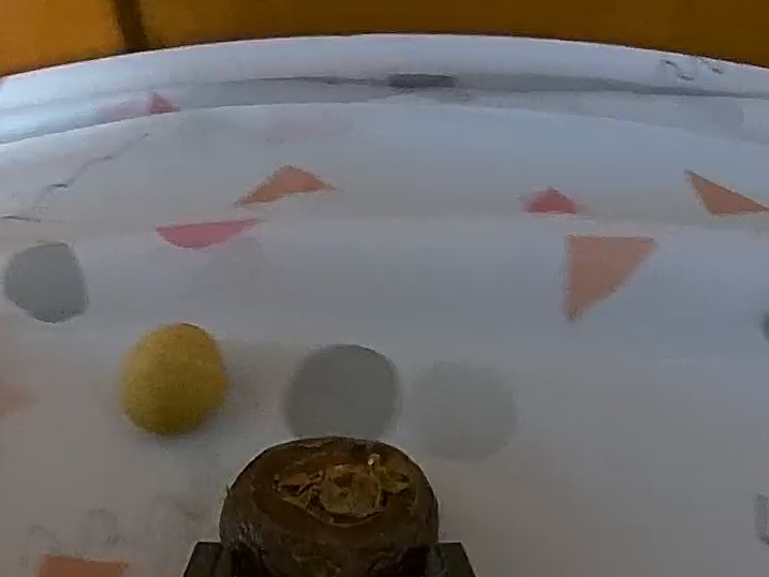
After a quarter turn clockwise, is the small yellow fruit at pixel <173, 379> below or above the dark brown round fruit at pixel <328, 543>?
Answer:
above
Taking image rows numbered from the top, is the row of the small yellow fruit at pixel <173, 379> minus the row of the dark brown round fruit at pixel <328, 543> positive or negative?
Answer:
negative
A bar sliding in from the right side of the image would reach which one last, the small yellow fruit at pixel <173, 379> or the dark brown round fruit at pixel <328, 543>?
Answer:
the small yellow fruit
